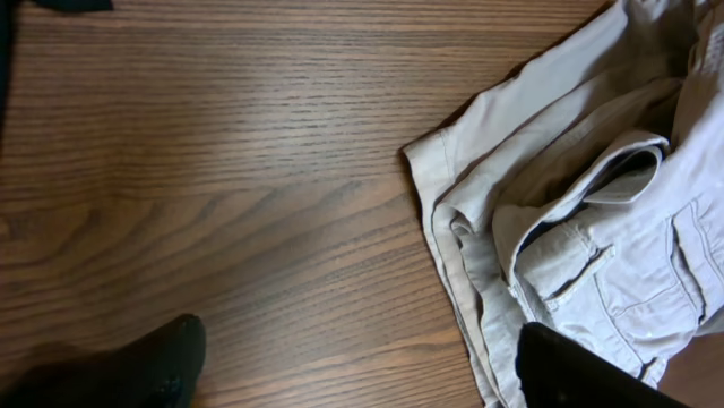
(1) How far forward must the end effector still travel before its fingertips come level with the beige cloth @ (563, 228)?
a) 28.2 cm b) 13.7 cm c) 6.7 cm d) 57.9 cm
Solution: b)
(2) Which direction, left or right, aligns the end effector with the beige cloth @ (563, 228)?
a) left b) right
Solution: b)
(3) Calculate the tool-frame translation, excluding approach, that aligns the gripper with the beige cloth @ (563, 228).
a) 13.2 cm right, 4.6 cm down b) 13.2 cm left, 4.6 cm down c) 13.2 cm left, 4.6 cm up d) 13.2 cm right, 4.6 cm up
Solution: a)
